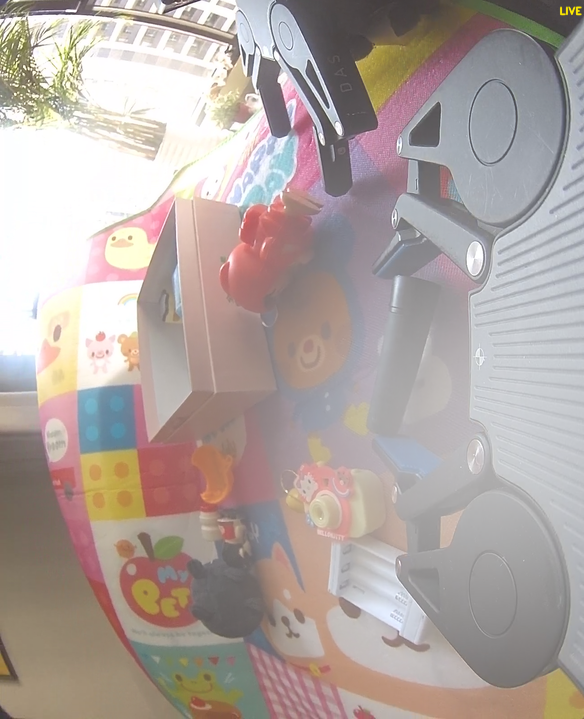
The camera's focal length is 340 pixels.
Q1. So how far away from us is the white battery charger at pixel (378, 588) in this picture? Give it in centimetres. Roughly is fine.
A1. 16

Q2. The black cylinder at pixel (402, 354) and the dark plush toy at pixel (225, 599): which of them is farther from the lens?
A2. dark plush toy

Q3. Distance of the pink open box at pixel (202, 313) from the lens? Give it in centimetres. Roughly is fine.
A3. 25

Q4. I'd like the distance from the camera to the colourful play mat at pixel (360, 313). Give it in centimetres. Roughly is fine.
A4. 19

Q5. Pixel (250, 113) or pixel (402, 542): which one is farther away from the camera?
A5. pixel (250, 113)

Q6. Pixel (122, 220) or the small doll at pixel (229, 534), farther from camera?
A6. pixel (122, 220)

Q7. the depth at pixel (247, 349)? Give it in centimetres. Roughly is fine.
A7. 25

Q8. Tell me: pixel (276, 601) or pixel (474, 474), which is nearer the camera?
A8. pixel (474, 474)

